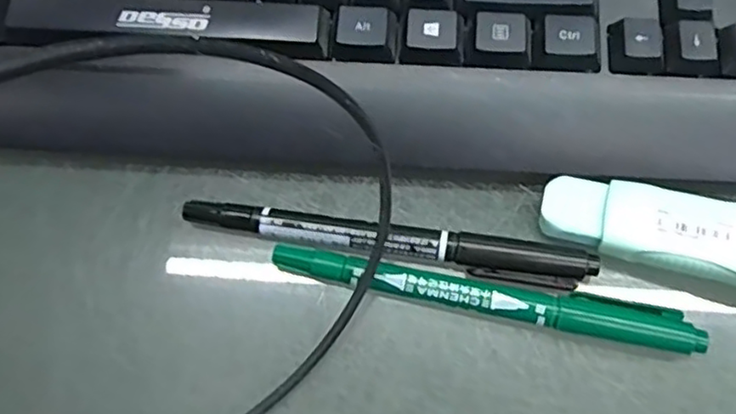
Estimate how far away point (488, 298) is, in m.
0.205
